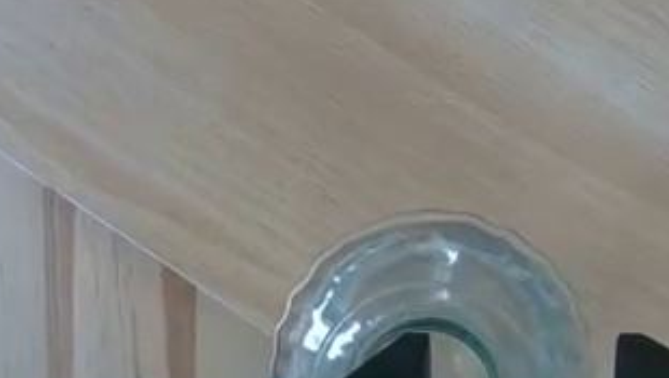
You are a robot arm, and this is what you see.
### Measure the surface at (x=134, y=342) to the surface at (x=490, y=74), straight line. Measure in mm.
Around 157mm

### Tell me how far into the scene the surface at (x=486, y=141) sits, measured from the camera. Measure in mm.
Around 201mm

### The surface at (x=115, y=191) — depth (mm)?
Around 220mm

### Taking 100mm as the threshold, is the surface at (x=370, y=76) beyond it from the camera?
Yes

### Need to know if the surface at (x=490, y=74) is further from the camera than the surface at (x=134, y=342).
No

